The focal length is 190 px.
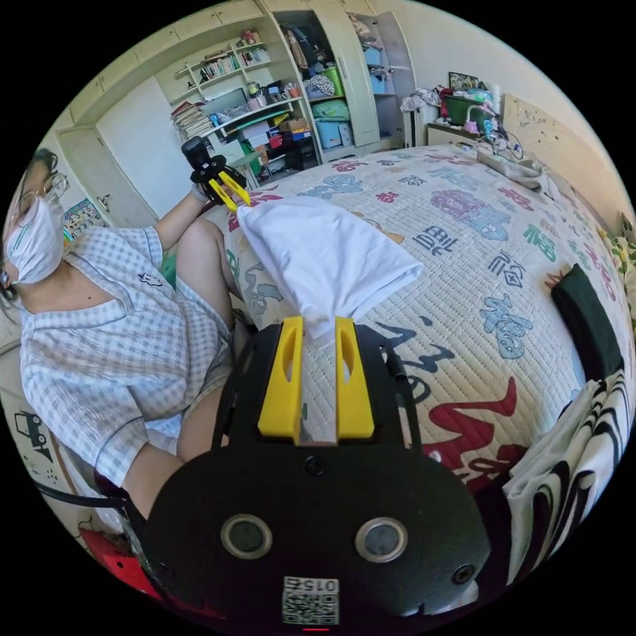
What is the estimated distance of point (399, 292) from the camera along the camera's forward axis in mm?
248

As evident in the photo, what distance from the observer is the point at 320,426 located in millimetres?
200

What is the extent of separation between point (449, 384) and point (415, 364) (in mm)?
48

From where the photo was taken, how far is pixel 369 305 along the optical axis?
244 mm

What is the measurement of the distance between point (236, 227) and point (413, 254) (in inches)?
17.86

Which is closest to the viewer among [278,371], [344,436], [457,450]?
[344,436]

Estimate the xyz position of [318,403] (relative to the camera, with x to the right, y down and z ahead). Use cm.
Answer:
(0.3, 9.7, 20.9)

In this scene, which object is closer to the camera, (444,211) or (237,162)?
(444,211)

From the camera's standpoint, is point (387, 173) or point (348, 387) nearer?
point (348, 387)

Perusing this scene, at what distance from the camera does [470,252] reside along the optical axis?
0.804 feet

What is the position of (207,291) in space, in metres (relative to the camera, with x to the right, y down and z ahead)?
(-0.392, -0.106, 0.596)

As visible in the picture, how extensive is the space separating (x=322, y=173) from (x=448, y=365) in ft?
2.246

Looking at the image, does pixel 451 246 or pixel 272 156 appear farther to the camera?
pixel 272 156

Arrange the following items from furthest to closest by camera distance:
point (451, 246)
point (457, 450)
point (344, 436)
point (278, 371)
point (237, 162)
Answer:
point (237, 162)
point (451, 246)
point (457, 450)
point (278, 371)
point (344, 436)

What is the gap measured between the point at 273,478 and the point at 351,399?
4.1cm

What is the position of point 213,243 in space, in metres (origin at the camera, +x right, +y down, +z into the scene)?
(-0.354, -0.267, 0.551)

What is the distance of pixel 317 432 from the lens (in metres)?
0.197

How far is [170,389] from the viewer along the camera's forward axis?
309mm

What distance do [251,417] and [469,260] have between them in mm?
359

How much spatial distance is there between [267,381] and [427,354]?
7.63 inches

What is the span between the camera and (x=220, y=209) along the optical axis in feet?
6.651

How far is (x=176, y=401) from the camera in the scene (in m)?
0.322

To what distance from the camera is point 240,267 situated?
435 mm
